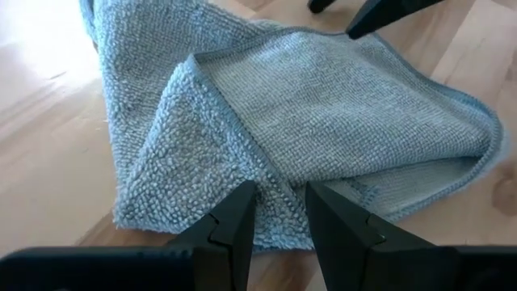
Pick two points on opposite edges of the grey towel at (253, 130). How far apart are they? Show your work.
Real size ≈ 20.1 cm
Opposite edges: (106, 103), (482, 173)
Apparent size = sqrt((482 - 106)^2 + (173 - 103)^2) = 382 px
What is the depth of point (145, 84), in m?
0.140
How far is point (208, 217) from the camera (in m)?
0.072
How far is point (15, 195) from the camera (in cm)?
11.7
